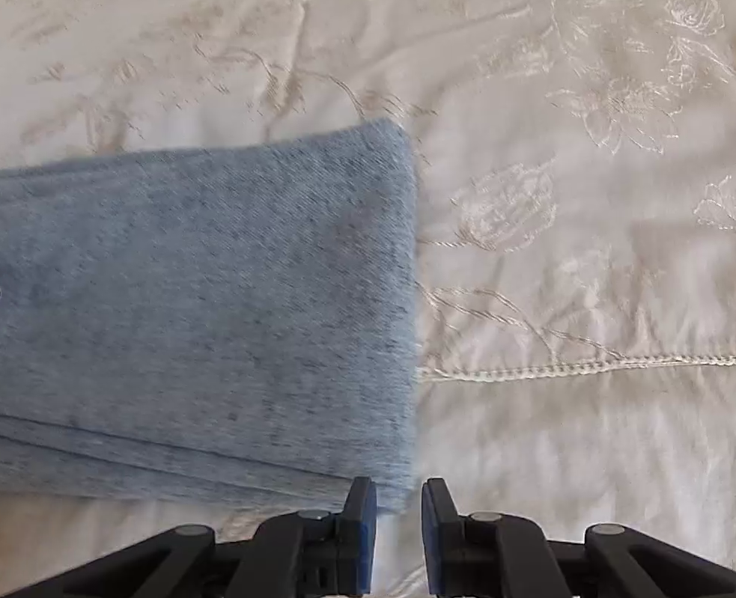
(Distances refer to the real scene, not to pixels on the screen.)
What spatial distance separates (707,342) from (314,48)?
0.265 m

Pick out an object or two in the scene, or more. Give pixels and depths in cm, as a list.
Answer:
- embroidered bedspread (647, 200): 22.3 cm
- pants (160, 312): 22.0 cm

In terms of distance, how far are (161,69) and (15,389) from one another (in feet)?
0.732

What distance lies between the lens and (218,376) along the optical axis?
0.660 ft

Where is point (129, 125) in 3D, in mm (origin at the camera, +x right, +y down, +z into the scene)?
(-139, -104, 295)

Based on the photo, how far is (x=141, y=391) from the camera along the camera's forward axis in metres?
0.201

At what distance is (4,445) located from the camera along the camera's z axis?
0.642ft

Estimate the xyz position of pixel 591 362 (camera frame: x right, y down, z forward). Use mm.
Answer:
(79, 21, 186)

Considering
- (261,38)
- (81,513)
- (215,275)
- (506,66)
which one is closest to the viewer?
(81,513)

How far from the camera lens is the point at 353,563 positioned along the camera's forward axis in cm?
9.2

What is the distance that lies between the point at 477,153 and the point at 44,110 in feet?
0.978

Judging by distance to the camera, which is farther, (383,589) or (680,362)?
(680,362)

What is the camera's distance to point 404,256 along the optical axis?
0.221 metres

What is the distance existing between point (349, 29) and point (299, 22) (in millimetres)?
38

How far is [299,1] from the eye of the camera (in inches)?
13.89

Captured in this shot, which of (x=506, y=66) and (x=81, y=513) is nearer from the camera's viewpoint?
(x=81, y=513)

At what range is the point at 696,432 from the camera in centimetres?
16.6

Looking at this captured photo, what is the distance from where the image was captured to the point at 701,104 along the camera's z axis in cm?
25.5
